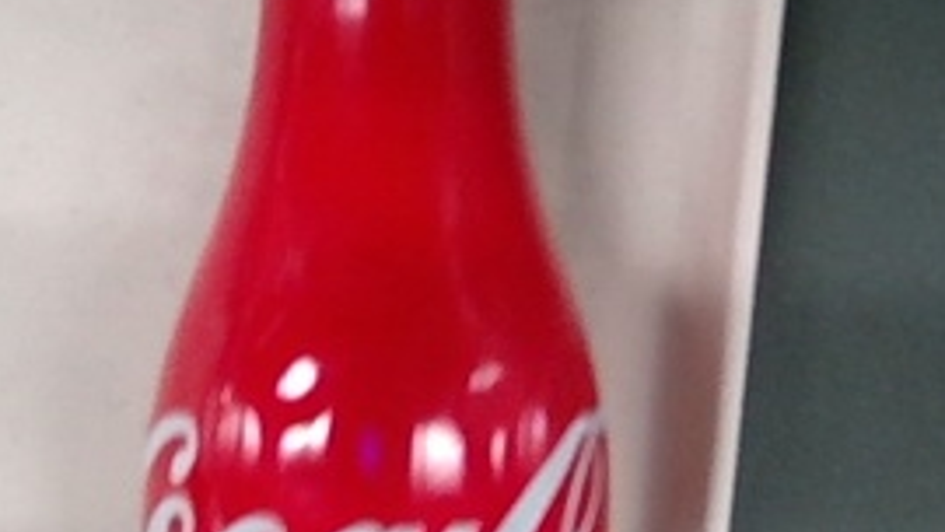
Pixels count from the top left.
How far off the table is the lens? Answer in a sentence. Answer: The camera is at 18.6 cm.
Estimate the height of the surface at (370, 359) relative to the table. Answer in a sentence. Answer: It's 5.4 cm up.
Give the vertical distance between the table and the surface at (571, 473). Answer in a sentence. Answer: Its height is 4.9 cm.
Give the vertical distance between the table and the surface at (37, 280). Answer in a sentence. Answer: Its height is 0.0 cm.
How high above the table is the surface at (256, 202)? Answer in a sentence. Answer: It's 4.4 cm up.
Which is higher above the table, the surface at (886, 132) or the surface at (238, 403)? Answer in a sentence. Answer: The surface at (238, 403) is higher.
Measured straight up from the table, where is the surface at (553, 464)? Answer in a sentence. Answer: Its height is 5.1 cm.
